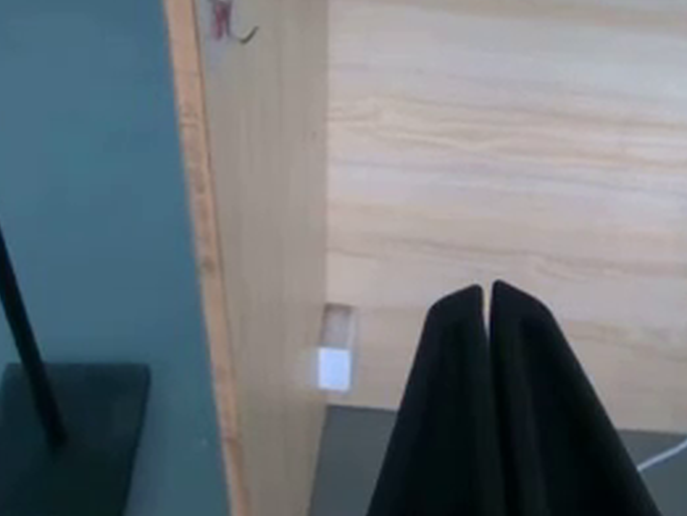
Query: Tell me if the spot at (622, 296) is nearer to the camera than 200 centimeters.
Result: Yes
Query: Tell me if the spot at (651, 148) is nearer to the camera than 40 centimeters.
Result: No
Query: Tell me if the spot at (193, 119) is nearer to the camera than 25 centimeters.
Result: No
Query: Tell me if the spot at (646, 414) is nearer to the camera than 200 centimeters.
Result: Yes
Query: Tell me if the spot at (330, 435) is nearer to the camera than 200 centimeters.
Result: Yes
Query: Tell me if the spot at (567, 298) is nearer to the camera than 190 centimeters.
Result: Yes
